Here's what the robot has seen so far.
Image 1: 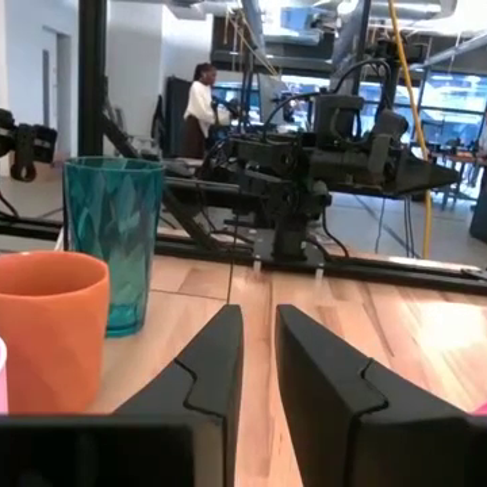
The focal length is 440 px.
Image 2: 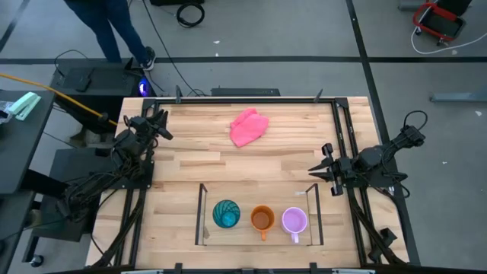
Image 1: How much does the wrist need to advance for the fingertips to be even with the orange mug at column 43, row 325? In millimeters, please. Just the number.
128
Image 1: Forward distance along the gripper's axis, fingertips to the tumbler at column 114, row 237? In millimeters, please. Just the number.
264
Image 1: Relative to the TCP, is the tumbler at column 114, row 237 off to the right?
Nope.
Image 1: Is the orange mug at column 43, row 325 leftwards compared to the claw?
Yep.
